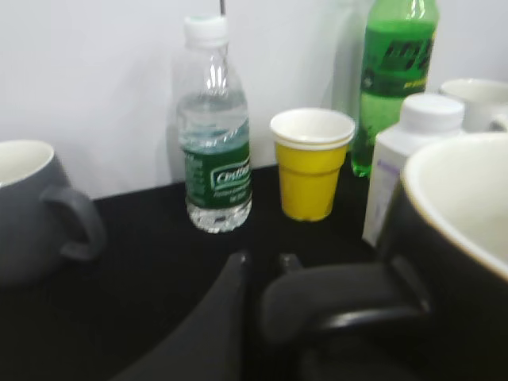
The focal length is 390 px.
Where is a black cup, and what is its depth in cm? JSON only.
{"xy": [50, 222], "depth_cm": 27.8}
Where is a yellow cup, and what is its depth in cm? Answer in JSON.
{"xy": [323, 144], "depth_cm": 30.8}
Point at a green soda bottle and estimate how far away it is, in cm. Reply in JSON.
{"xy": [401, 25], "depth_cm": 33.8}
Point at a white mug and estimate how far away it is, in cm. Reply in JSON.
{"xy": [477, 91], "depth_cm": 43.1}
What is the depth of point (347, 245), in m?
0.319
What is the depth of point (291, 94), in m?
0.413
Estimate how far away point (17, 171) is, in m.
0.305
